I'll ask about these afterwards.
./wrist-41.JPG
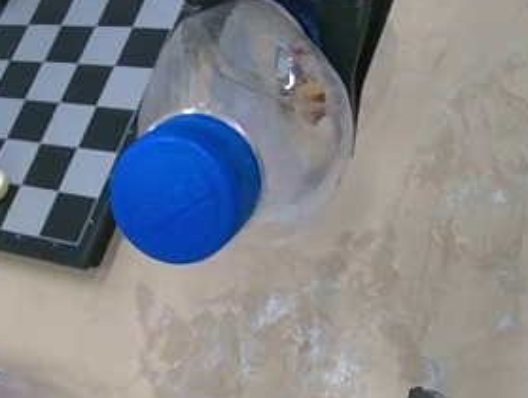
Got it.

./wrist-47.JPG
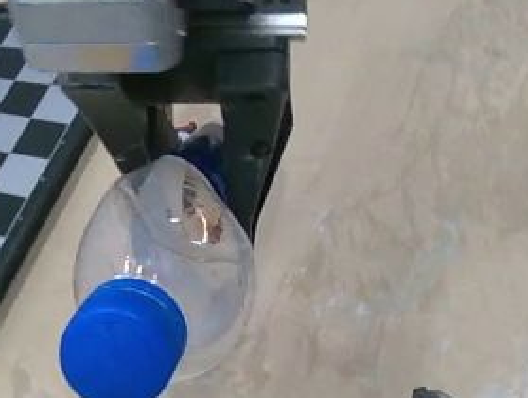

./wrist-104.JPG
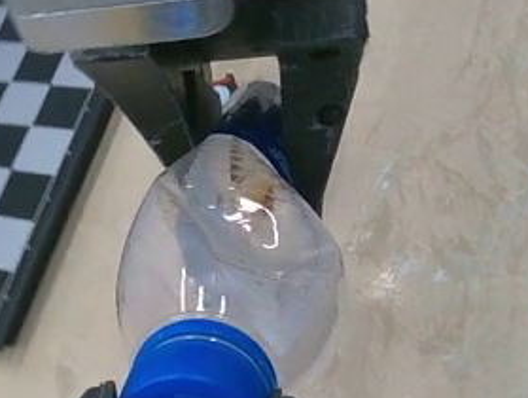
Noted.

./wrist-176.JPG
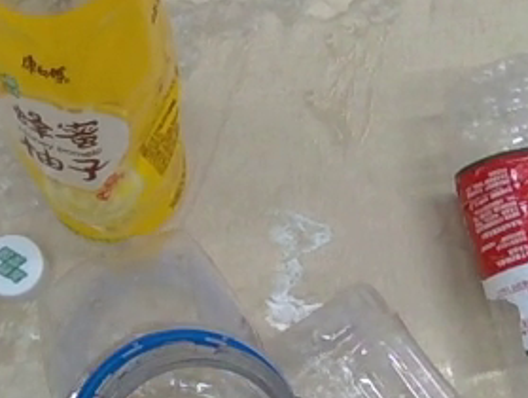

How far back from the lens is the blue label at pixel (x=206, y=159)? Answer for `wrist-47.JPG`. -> 27.8 cm
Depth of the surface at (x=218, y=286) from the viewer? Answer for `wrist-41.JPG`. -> 45.7 cm
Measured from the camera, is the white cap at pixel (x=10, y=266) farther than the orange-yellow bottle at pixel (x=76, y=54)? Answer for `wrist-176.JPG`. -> yes
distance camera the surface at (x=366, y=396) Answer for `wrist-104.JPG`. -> 38.0 cm
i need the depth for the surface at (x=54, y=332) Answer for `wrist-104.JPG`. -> 44.6 cm
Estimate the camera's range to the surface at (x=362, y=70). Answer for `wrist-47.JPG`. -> 58.1 cm
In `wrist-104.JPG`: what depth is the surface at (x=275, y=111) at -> 24.8 cm
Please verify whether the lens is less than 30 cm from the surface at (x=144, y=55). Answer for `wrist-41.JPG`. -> no
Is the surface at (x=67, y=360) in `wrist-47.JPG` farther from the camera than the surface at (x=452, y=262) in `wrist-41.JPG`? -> no
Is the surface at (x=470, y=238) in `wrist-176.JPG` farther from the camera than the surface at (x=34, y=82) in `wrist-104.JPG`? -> no
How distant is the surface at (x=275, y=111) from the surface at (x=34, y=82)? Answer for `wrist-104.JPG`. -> 33.6 cm
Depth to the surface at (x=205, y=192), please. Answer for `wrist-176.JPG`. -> 35.7 cm
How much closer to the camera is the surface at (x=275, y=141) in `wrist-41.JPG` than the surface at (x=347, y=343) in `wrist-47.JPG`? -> 24.7 cm
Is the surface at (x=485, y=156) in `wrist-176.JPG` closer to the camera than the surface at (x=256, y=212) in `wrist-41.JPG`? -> no
